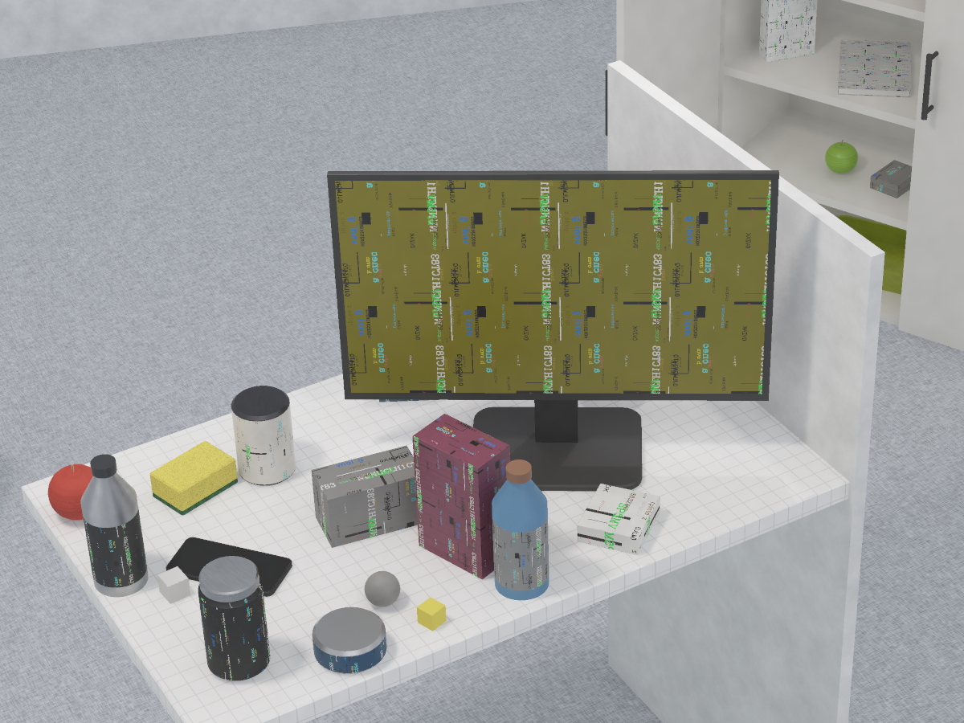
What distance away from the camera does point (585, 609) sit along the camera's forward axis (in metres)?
3.950

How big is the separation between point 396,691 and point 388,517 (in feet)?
3.063

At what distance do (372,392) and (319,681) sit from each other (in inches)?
17.56

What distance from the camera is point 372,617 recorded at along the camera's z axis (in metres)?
2.763

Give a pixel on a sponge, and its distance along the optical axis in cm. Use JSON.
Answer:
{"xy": [194, 477], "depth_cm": 298.6}

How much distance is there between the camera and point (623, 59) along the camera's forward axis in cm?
412.2

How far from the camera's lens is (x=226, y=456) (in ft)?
9.906

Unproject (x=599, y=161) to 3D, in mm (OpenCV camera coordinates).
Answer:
(255, -435, 5154)

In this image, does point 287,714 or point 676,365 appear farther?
point 676,365

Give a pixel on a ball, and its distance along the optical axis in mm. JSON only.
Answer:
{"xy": [381, 589], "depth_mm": 2803}

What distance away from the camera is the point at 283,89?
5465 millimetres

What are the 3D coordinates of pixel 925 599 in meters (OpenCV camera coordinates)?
(0.737, 0.396, 3.943)

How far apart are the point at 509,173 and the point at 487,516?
41.0 cm

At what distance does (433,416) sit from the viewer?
123.68 inches

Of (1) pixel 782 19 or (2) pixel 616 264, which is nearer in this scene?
(2) pixel 616 264

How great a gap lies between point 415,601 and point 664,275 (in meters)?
0.499

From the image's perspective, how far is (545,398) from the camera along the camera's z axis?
3.019m

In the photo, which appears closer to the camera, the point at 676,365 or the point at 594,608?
the point at 676,365

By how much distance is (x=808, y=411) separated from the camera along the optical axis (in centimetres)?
303.5
